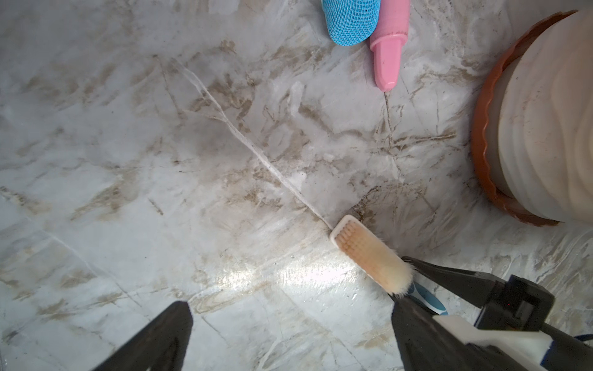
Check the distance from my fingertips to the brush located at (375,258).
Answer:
Around 12.9cm
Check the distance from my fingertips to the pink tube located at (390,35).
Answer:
Around 21.5cm
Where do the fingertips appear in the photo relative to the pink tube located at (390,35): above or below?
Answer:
Below
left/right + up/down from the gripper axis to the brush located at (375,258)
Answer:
Right by 7.9cm, down by 5.3cm
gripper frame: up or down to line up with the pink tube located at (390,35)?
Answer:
Up
